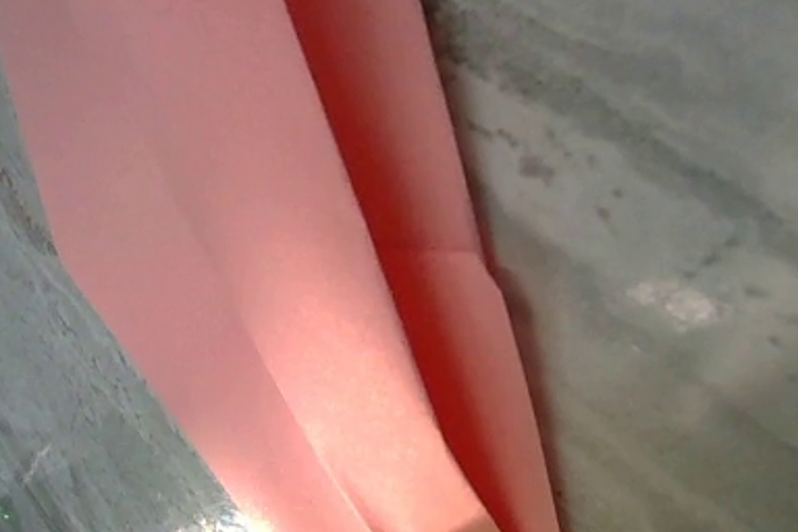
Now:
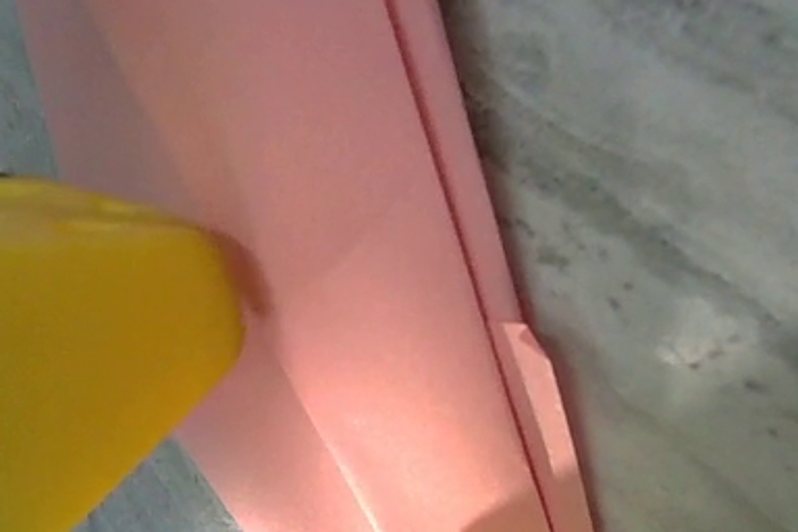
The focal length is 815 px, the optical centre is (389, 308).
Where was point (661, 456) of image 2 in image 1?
[656, 374]
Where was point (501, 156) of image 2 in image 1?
[480, 62]
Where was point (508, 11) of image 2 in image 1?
out of view
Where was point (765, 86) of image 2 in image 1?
out of view
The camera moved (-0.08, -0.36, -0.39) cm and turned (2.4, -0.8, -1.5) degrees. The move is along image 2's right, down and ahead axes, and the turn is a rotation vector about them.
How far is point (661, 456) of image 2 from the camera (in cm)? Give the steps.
Match in image 1: (656, 374)
Lens distortion: small
Without the rotation = (656, 374) rotated by (-2.4, 0.8, 1.5) degrees = (668, 416)
Shift in y = 416 − 456 = -40 px
Pixels from centre = 416 − 308 = 108 px
Depth = (focal length × move down − pixels from centre × move ahead) / shift = (815 × (-0.36) − 108 × (-0.39)) / (-40) = (-293.4 − (-42.12)) / (-40) = -251.28 / (-40) = 6.3 cm
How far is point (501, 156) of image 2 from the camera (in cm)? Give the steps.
Match in image 1: (480, 62)
Lens distortion: small
Without the rotation = (480, 62) rotated by (-2.4, 0.8, 1.5) degrees = (496, 101)
Shift in y = 101 − 156 = -55 px
Pixels from centre = 101 − 308 = -207 px
Depth = (focal length × move down − pixels from centre × move ahead) / shift = (815 × (-0.36) − (-207) × (-0.39)) / (-55) = (-293.4 − 80.73) / (-55) = -374.13 / (-55) = 6.8 cm
